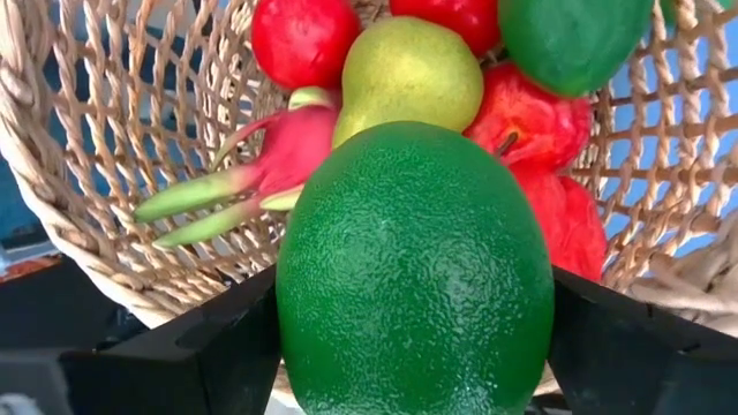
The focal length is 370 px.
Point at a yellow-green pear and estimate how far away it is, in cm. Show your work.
Location: (411, 80)
Endpoints: (342, 84), (480, 68)
Apparent size = √((480 - 342)² + (84 - 68)²) = 139 px
Physical size ≈ 7.7 cm
Depth = focal length × physical size / apparent size = 370 × 7.7 / 139 = 20.5 cm
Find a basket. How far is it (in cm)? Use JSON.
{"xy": [127, 97], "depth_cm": 22.7}
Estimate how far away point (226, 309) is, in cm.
7.2
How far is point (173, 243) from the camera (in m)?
0.222
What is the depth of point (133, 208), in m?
0.211
